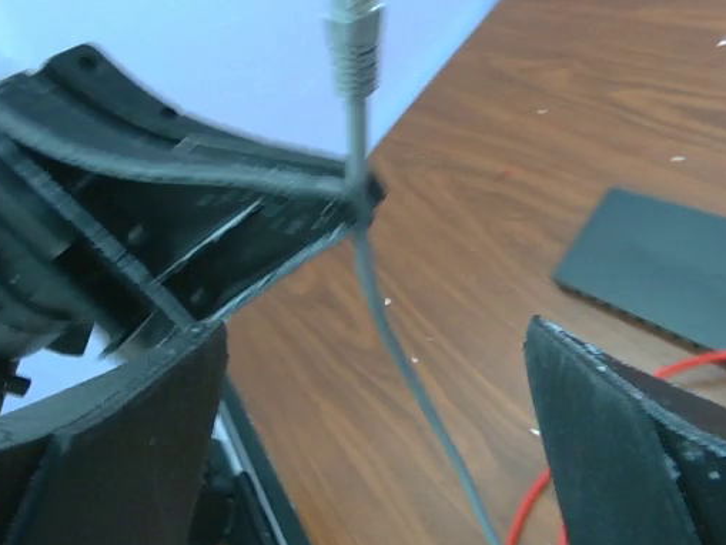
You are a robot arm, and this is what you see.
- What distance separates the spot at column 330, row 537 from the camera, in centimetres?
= 53.5
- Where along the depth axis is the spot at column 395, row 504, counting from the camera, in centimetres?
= 50.7
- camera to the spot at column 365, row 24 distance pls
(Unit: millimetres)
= 136
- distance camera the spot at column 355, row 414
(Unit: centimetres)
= 58.5
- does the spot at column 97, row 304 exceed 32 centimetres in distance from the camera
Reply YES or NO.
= NO.
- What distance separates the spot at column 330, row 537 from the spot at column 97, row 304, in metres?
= 0.422
